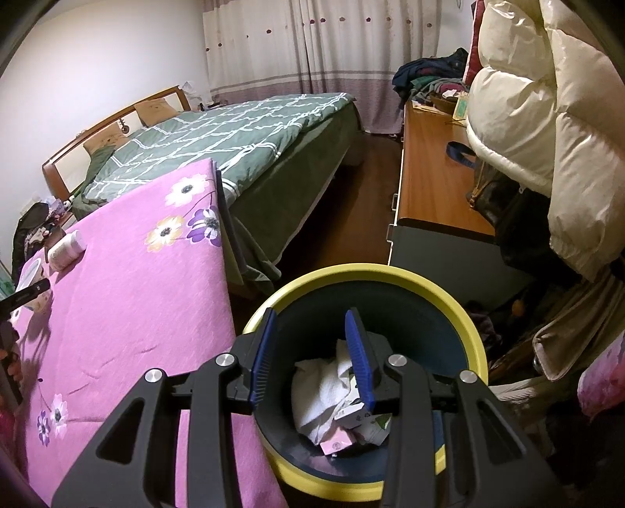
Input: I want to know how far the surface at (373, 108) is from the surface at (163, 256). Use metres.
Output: Around 2.722 m, point to point.
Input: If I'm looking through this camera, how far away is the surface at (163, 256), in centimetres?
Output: The depth is 23.5 cm.
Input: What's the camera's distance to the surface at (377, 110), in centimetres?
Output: Its depth is about 223.5 cm.
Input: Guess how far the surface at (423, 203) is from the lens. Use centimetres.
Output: Somewhere near 53.2 cm.
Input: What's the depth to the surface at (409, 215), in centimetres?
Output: Roughly 50.8 cm.
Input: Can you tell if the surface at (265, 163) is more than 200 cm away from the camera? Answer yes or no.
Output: no
